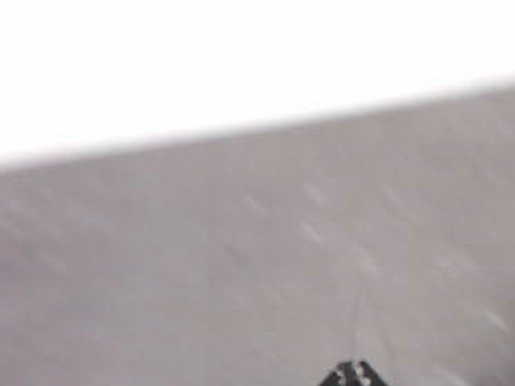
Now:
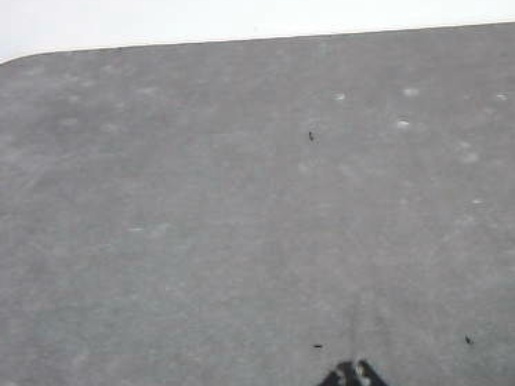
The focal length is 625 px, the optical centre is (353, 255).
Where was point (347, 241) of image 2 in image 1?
[281, 368]
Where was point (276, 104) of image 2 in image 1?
[206, 220]
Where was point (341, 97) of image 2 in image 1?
[262, 207]
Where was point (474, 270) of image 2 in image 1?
hidden
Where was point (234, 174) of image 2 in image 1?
[178, 305]
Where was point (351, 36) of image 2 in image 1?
[264, 132]
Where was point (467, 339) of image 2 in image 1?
out of view
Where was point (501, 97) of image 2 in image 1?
[398, 196]
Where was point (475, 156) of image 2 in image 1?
[379, 265]
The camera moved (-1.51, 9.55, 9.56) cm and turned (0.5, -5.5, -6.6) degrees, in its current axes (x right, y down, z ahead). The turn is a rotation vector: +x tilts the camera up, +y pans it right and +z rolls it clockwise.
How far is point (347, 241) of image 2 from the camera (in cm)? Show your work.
Same point in image 1: (281, 368)
Lens distortion: small
Without the rotation = (281, 368) rotated by (-0.5, 5.5, 6.6) degrees = (328, 367)
Disparity in y = 367 - 241 = 126 px
Pixels from centre = 367 - 255 = 112 px
Depth = (focal length · move down - pixels from centre · move ahead) / disparity = (625 · 9.55 - 112 · 9.56) / 126 = (5968.75 - 1070.72) / 126 = 4898.03 / 126 = 38.9 cm
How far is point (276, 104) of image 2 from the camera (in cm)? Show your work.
Same point in image 1: (206, 220)
Lens distortion: small
Without the rotation = (206, 220) rotated by (-0.5, 5.5, 6.6) degrees = (273, 213)
Disparity in y = 213 - 104 = 109 px
Pixels from centre = 213 - 255 = -42 px
Depth = (focal length · move down - pixels from centre · move ahead) / disparity = (625 · 9.55 - (-42) · 9.56) / 109 = (5968.75 - (-401.52)) / 109 = 6370.27 / 109 = 58.4 cm
